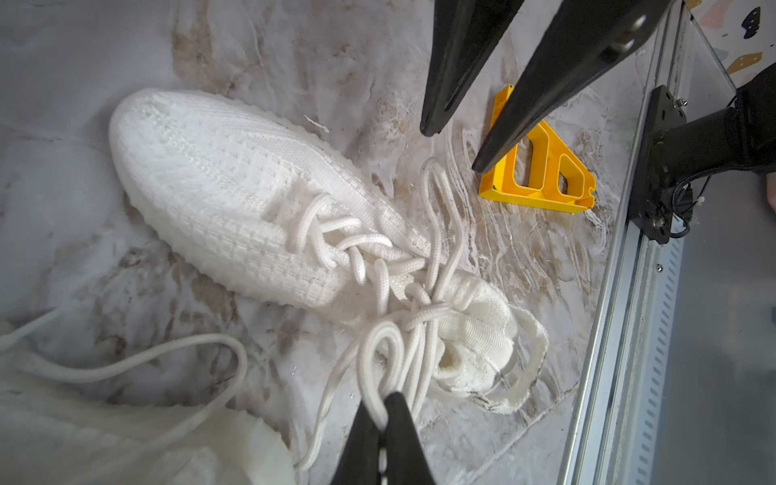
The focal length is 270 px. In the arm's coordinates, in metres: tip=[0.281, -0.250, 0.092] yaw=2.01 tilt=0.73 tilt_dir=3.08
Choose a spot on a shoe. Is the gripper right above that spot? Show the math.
Shoe: pixel (257, 203)
Going straight down, the gripper lands at: (332, 360)
Error right in the picture ~ -0.046 m
Error up in the picture ~ 0.076 m
Picture right, in the arm's axes = (cos(yaw), sin(yaw)) = (cos(2.01), sin(2.01)) = (-0.425, 0.905)
Picture up, in the arm's axes = (-sin(yaw), cos(yaw)) = (-0.905, -0.425)
Move = error right * picture right + error up * picture up = -0.046 * (-0.425, 0.905) + 0.076 * (-0.905, -0.425) = (-0.049, -0.074) m
Goal = tip + move = (0.281, -0.250) + (-0.049, -0.074) = (0.232, -0.324) m
Distance to move = sqrt((-0.049)**2 + (-0.074)**2) = 0.089 m
Lined up (within 0.02 m)? 0.089 >= 0.02, so no
